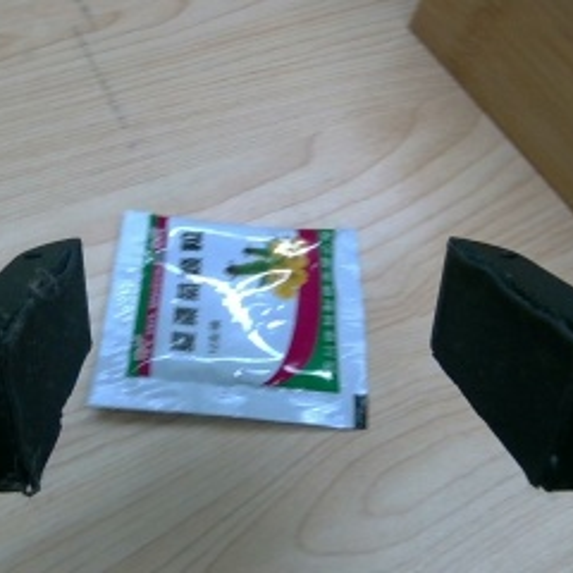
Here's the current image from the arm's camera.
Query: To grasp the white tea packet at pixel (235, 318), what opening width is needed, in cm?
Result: 8.0 cm
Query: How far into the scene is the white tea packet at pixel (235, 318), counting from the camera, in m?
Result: 0.160 m
